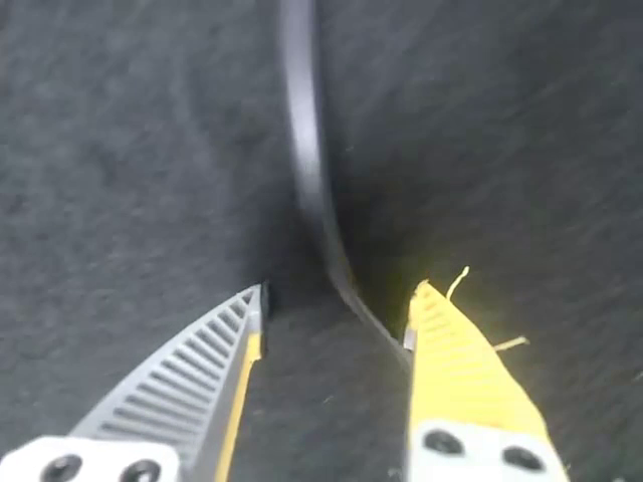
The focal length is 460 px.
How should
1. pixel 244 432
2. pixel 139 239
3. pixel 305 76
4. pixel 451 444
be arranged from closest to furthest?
1. pixel 451 444
2. pixel 305 76
3. pixel 139 239
4. pixel 244 432

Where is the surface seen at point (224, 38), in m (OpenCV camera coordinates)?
(-0.019, -0.043, 0.100)

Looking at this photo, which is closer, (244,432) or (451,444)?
(451,444)

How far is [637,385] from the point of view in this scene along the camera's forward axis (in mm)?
154

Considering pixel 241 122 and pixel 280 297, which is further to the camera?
pixel 280 297

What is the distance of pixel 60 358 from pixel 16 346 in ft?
0.044

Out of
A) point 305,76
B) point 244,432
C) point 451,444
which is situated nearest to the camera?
point 451,444

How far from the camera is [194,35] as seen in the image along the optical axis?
9.9cm

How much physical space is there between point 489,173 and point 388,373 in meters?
0.072

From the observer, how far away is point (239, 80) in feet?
0.341

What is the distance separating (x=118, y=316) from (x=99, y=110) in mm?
63

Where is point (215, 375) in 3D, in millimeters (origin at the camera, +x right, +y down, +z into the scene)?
(-19, 29, 93)

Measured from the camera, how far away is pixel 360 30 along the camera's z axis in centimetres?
9.9

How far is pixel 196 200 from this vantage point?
4.68 inches

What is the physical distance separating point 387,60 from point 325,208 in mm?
39

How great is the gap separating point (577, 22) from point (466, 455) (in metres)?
0.090

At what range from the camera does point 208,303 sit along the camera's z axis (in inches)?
5.33

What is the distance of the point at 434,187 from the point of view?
0.386 feet

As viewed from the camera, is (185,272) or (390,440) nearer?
(185,272)

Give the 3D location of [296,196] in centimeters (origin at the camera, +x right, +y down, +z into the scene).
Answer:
(-0.3, -1.0, 11.8)

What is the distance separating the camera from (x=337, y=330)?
14.0cm

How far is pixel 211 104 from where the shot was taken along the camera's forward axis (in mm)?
107
